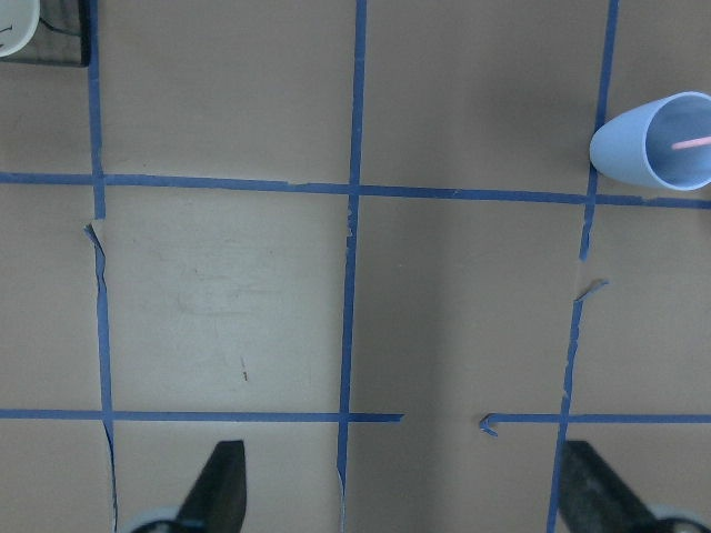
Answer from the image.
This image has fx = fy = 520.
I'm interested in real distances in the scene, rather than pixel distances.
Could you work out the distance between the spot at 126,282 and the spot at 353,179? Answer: 245 millimeters.
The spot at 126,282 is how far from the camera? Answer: 505 millimeters.
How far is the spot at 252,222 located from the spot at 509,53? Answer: 296 millimeters.
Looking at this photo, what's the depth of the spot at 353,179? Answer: 504 millimeters.
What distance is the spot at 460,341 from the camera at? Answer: 541 millimeters.
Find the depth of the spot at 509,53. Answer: 494 millimeters.
